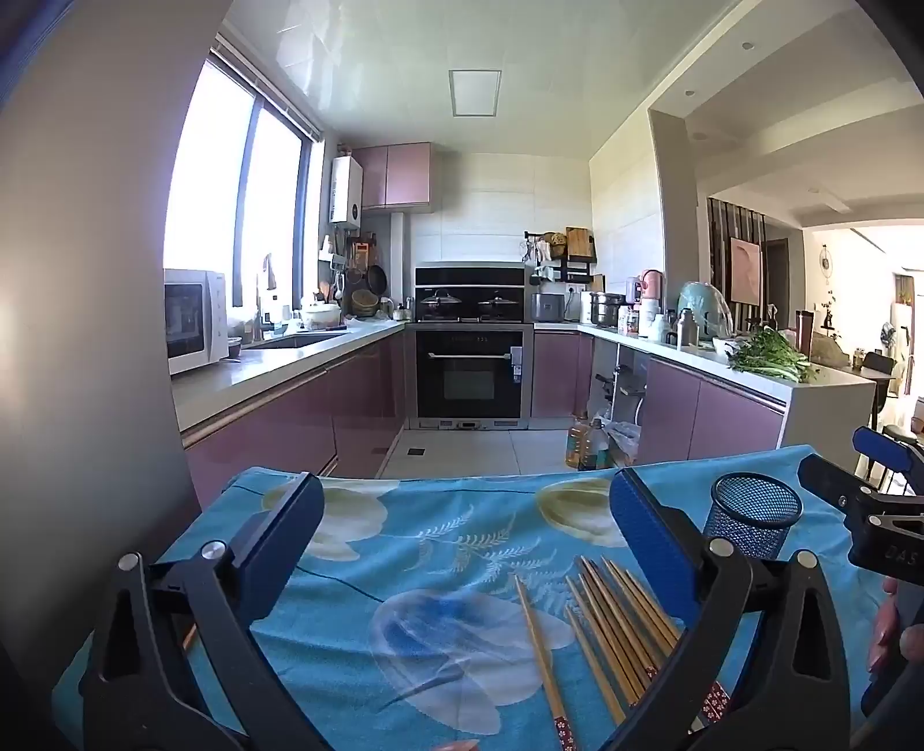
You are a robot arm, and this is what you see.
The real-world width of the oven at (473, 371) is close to thirty-three inches.
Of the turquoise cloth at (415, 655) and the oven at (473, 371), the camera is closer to the turquoise cloth.
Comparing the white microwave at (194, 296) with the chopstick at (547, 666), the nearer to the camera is the chopstick.
